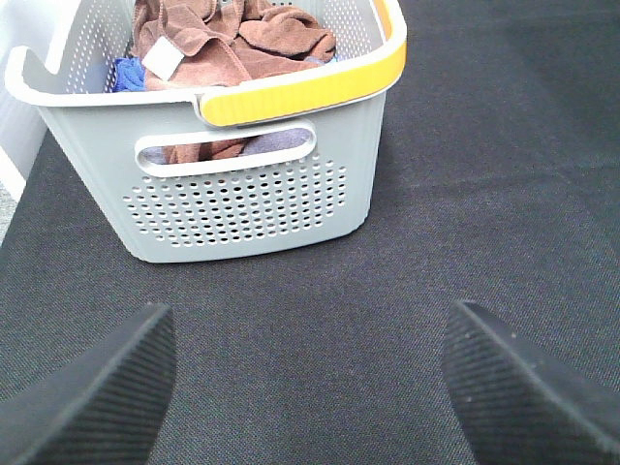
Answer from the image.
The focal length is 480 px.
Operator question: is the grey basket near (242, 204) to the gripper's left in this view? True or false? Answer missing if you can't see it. True.
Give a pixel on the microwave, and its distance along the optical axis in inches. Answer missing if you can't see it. missing
